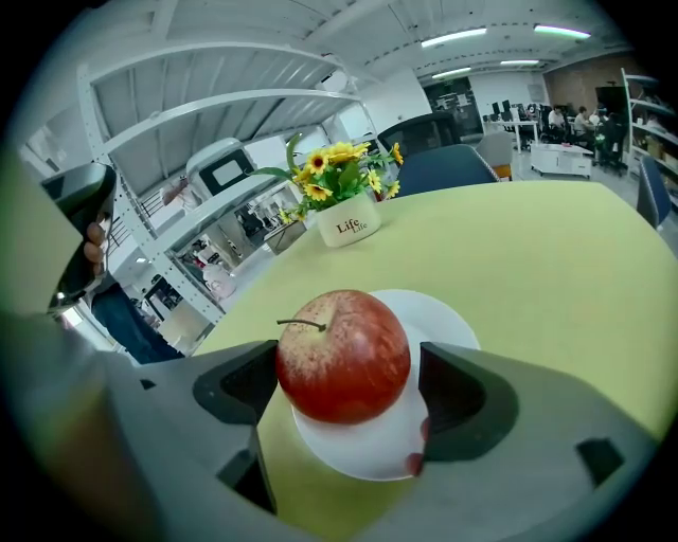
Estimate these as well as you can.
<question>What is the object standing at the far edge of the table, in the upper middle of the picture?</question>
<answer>A white pot of yellow flowers</answer>
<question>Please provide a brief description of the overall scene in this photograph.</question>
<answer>A gripper is positioned around a red apple above a white plate on a yellow-green table. A white pot of yellow artificial-looking flowers stands farther back on the table. Behind it are metal shelves, chairs and an office-like area where people are seated.</answer>
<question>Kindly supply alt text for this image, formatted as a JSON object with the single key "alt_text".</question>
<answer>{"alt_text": "Wide-angle view of a gripper around a red apple over a white plate on a yellow-green table, with potted yellow flowers and an office-like workspace behind."}</answer>
<question>Quick one: the apple @ column 342, row 356 or point column 457, row 137, which is farther out from the camera?</question>
<answer>point column 457, row 137</answer>
<question>Of the two, point column 428, row 297 and the plate @ column 449, row 323, which is closest to the camera?</question>
<answer>the plate @ column 449, row 323</answer>
